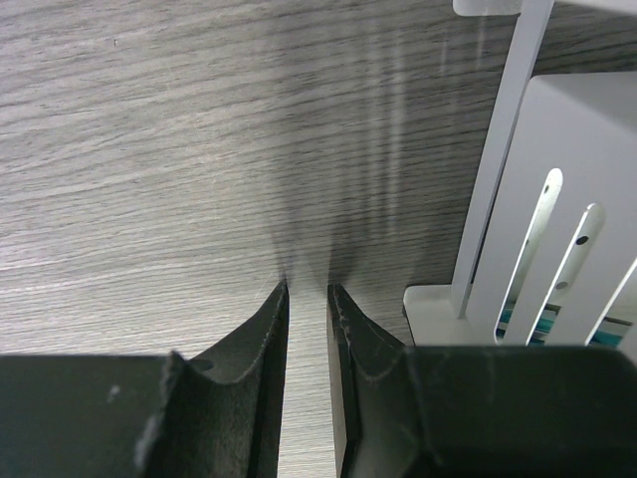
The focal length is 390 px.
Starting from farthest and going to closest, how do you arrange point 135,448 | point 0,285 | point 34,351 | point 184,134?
point 34,351 → point 0,285 → point 184,134 → point 135,448

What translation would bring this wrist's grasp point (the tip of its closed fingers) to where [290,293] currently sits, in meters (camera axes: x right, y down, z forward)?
(-0.008, 0.002, 0.003)

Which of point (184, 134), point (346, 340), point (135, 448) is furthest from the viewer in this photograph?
point (184, 134)

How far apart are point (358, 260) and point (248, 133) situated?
0.197ft

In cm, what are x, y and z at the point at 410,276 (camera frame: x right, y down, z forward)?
(3.5, 1.3, 14.9)

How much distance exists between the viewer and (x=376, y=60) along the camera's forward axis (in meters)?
0.104

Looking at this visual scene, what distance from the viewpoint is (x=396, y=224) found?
135 mm

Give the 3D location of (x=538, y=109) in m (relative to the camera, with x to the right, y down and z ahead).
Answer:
(0.050, -0.030, 0.089)

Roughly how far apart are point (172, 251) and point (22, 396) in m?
0.112

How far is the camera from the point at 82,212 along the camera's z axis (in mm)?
128

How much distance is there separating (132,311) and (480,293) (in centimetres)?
13.1

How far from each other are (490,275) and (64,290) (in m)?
0.154

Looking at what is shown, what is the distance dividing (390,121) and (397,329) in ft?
0.297

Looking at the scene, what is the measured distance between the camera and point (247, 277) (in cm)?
14.7

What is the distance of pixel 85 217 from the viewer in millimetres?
130

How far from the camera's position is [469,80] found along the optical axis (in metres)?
0.107

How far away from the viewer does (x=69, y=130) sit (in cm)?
11.2

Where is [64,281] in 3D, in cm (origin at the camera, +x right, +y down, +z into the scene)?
(-9.6, 1.5, 14.6)

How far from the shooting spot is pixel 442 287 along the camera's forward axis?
0.500 feet

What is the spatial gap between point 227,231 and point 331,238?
0.119 ft

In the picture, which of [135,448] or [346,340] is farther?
[346,340]

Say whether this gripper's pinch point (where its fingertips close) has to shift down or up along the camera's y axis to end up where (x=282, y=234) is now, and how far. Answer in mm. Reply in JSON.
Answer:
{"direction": "up", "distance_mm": 21}

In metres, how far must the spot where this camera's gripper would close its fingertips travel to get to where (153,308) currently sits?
0.064

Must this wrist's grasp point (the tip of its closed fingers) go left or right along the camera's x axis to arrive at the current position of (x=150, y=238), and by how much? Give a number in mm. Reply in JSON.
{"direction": "left", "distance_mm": 55}

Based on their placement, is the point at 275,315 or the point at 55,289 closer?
the point at 275,315

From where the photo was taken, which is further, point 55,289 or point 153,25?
point 55,289

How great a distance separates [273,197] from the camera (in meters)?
0.127
